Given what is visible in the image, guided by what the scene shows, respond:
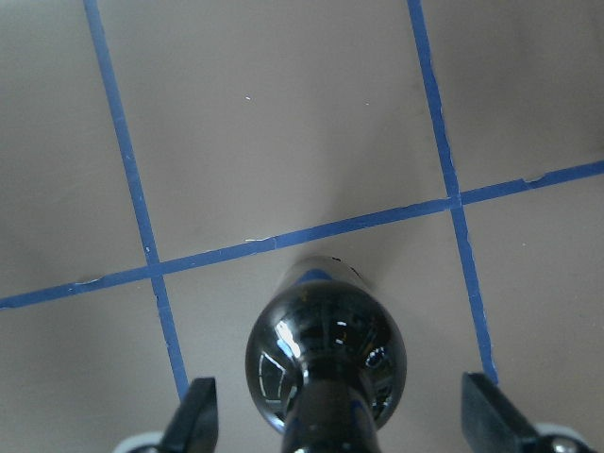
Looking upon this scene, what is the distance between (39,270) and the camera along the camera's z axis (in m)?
0.352

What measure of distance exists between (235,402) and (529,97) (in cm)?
33.3

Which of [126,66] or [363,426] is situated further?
[126,66]

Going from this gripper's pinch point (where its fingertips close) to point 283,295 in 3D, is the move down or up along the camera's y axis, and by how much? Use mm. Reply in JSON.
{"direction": "up", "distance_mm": 27}

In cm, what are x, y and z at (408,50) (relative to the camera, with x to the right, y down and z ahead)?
(7.7, -13.3, 33.4)

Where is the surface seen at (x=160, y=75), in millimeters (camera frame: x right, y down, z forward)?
(-115, -116, 340)

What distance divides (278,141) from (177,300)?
150 millimetres

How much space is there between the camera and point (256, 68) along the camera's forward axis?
0.338m

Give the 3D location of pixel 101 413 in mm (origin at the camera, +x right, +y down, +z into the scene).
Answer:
(-169, 156, 356)

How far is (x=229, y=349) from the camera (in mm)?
350

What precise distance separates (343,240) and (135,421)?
0.226m

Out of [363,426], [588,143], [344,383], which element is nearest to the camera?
[363,426]

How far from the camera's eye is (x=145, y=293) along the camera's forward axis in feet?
1.148

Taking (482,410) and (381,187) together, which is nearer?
(482,410)

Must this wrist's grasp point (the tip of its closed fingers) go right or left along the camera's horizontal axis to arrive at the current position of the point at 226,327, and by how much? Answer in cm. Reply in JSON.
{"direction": "left", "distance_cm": 7.6}

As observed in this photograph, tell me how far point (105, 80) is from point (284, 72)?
0.464 feet

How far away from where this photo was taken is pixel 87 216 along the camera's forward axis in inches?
13.70

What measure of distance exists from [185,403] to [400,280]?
0.793 ft

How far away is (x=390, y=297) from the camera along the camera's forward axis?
344 millimetres

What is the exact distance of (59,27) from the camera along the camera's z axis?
34.1 cm

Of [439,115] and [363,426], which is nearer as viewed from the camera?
[363,426]

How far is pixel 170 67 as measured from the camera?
340 mm

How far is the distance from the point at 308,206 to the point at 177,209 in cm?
10.3

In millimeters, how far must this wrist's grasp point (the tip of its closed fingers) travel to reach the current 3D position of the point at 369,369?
21

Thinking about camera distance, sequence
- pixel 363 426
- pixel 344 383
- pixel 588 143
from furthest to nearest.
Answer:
pixel 588 143 > pixel 344 383 > pixel 363 426

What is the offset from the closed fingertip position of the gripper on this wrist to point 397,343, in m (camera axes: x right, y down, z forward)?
(0.030, -0.006, 0.035)

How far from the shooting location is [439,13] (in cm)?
33.2
